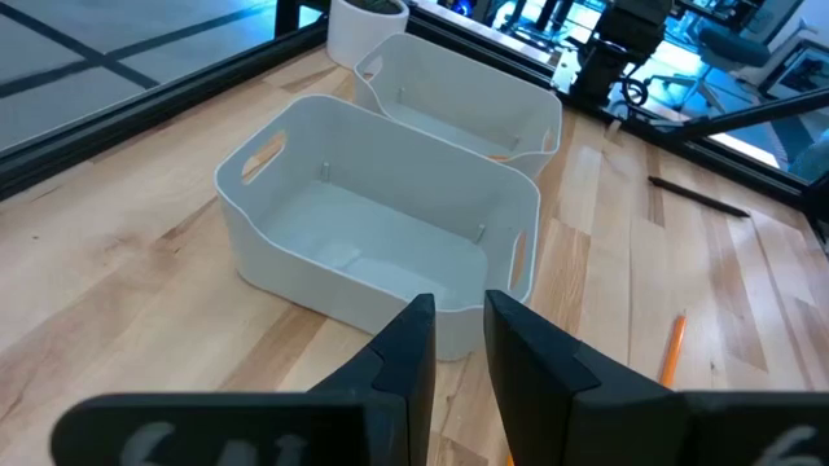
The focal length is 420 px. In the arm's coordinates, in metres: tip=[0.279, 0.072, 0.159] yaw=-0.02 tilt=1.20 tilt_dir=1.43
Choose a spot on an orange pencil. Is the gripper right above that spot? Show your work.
Orange pencil: pixel (671, 356)
Going straight down, the gripper lands: below the picture
Gap right in the picture ≈ 0.253 m
Gap up in the picture ≈ 0.120 m
Picture right, in the arm's axes = (cos(yaw), sin(yaw)) = (cos(-0.02), sin(-0.02)) = (1.000, -0.020)
Picture up, in the arm's axes = (-sin(yaw), cos(yaw)) = (0.020, 1.000)
Move = gap right × picture right + gap up × picture up = 0.253 × (1.000, -0.020) + 0.120 × (0.020, 1.000) = (0.255, 0.115) m
New position = tip + move = (0.279, 0.072) + (0.255, 0.115) = (0.534, 0.187) m
Distance to move = √(0.255² + 0.115²) = 0.280 m
Lined up (within 0.02 m)? 0.280 ≥ 0.02, so no
